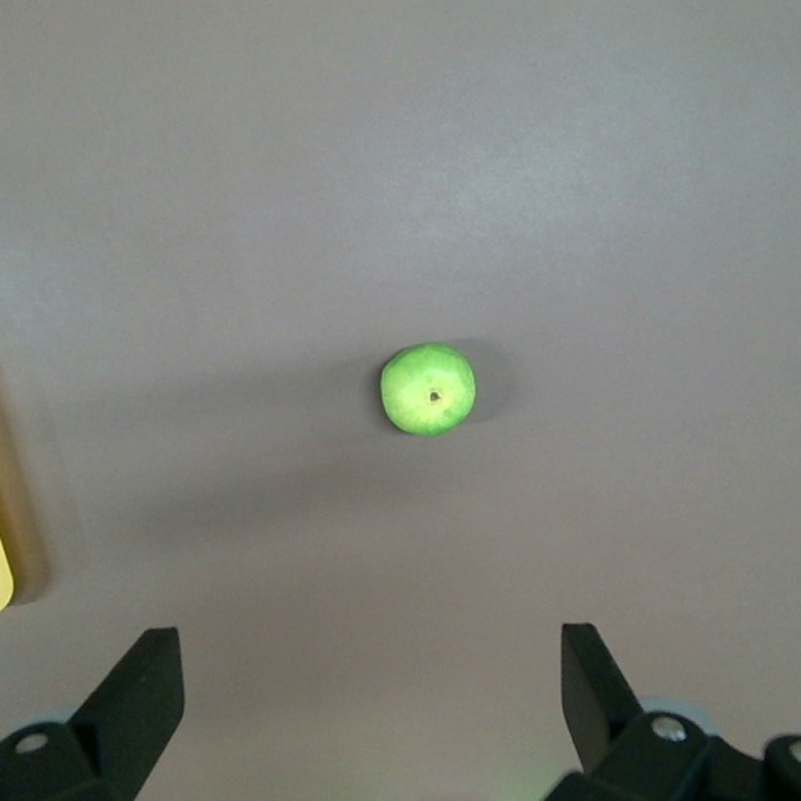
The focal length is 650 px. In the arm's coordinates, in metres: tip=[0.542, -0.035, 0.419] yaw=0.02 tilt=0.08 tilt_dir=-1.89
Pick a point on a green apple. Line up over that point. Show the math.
Green apple: pixel (428, 382)
Where the gripper would land: (407, 393)
Error right in the picture ≈ 0.016 m
Error up in the picture ≈ 0.009 m
Picture right, in the arm's axes = (cos(yaw), sin(yaw)) = (cos(0.02), sin(0.02)) = (1.000, 0.020)
Picture up, in the arm's axes = (-sin(yaw), cos(yaw)) = (-0.020, 1.000)
Move = error right · picture right + error up · picture up = 0.016 · (1.000, 0.020) + 0.009 · (-0.020, 1.000) = (0.016, 0.009) m
Target = tip + move = (0.542, -0.035) + (0.016, 0.009) = (0.558, -0.026) m
Length of the move = √(0.016² + 0.009²) = 0.018 m
Lined up before the move (within 0.02 m)? 0.018 < 0.02, so yes
